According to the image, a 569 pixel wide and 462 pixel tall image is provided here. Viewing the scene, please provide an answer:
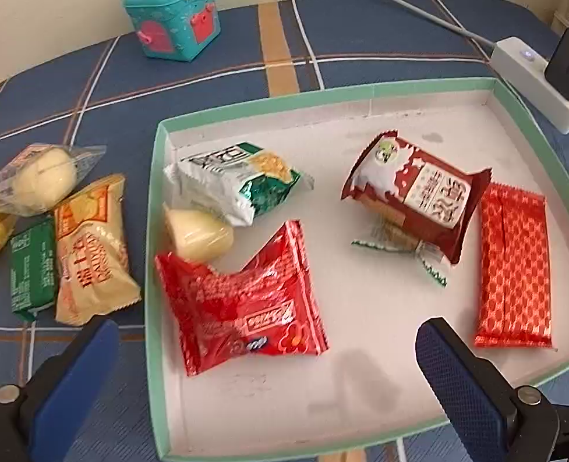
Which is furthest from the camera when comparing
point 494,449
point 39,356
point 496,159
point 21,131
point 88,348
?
point 21,131

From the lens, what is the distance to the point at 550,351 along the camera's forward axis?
175mm

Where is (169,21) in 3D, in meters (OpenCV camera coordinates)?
(-0.109, -0.202, 0.290)

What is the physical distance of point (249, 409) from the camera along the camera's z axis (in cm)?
18.0

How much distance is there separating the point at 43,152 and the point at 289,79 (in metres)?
0.219

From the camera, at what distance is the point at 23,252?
21.0 centimetres

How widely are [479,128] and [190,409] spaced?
0.300 meters

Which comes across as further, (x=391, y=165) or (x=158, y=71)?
(x=158, y=71)

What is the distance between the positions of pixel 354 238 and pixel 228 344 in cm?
10.4

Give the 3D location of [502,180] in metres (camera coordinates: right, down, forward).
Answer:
(0.170, -0.036, 0.238)

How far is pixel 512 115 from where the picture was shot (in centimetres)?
24.8

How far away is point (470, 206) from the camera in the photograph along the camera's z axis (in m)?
0.174

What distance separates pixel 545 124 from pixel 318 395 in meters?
0.314

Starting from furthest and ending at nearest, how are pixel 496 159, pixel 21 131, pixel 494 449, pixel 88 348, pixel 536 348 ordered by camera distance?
pixel 21 131
pixel 496 159
pixel 536 348
pixel 88 348
pixel 494 449

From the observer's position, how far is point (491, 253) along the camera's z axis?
0.201 m

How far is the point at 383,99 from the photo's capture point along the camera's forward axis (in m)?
0.266

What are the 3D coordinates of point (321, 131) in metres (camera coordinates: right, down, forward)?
(0.030, -0.077, 0.270)

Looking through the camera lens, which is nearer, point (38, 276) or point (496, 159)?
point (38, 276)

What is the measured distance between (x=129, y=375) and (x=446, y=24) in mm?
462

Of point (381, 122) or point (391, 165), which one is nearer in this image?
point (391, 165)

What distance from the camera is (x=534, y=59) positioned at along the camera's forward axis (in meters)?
0.272

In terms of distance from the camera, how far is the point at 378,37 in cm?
33.1

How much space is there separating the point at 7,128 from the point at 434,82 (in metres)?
0.462
